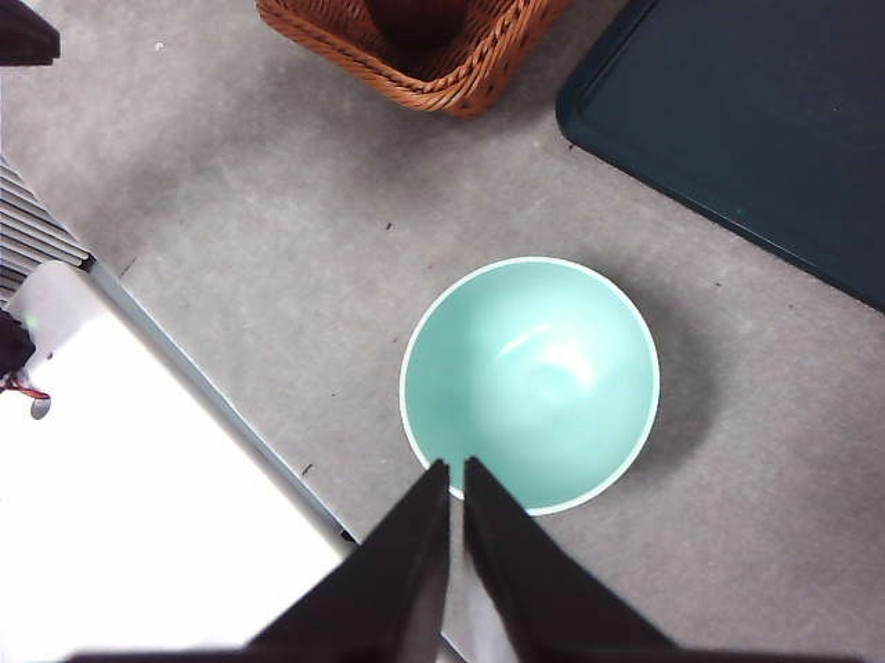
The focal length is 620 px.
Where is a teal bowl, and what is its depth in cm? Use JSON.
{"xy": [530, 376], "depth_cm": 33.3}
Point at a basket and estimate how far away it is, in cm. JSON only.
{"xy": [459, 76], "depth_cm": 33.5}
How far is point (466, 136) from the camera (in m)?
0.397
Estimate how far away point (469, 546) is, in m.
0.109
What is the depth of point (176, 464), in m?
0.400
